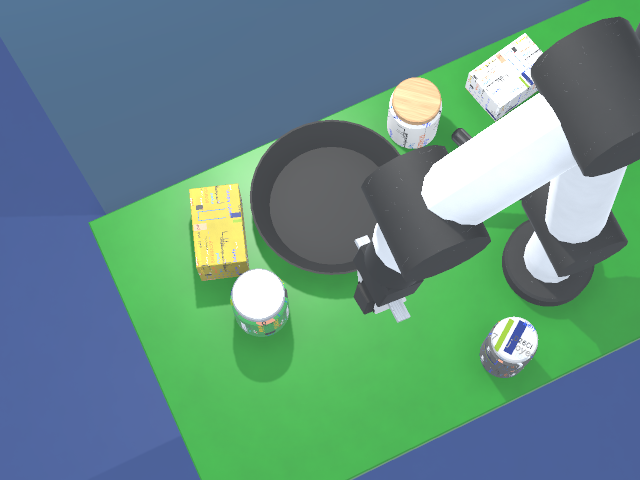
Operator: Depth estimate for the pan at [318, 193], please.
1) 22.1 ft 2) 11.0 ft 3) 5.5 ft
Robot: 3)
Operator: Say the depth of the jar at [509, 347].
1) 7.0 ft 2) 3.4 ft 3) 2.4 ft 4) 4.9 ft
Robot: 4)
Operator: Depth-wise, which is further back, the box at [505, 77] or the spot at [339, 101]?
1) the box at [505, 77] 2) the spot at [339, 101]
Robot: 2)
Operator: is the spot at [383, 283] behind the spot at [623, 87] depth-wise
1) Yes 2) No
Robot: 1)
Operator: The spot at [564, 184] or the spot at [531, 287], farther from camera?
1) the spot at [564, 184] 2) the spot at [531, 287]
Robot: 2)
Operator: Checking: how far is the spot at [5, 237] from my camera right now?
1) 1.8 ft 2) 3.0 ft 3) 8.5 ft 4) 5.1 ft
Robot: 3)
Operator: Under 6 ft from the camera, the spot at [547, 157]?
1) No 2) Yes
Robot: 2)
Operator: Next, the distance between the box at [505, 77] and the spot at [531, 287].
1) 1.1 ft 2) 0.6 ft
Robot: 1)
